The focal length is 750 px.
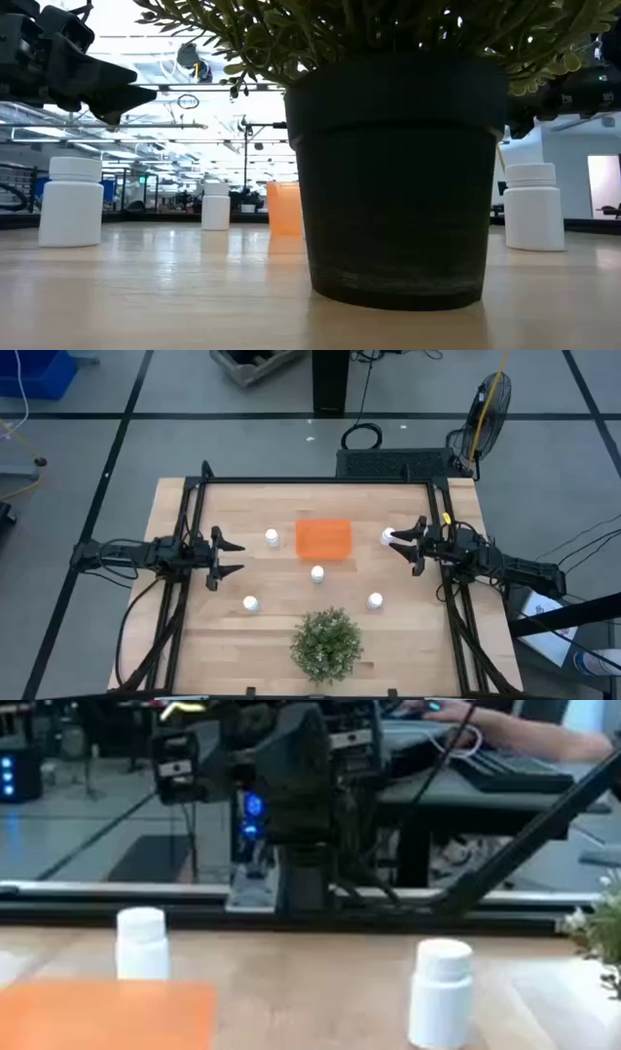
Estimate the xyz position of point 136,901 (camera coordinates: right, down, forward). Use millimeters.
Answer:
(-189, 29, 802)

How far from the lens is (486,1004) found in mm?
578

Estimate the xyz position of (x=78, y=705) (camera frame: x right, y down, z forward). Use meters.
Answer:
(-1.507, -1.085, 4.922)

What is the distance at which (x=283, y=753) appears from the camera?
21.47 inches

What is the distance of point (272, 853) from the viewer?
83.8cm

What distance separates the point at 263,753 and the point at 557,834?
346 millimetres

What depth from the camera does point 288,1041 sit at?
0.51 meters

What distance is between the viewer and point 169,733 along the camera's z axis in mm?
596

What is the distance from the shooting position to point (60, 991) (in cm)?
42.8

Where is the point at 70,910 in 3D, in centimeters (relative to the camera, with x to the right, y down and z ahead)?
(-24.6, 3.6, 74.8)

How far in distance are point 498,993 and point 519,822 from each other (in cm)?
68.2

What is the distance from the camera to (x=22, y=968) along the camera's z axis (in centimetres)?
63.2

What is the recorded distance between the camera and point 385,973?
0.64 m

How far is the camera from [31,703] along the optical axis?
4.85 m

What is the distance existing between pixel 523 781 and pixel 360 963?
2.368 feet

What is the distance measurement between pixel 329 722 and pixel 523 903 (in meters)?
0.34

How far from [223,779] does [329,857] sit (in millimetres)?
204
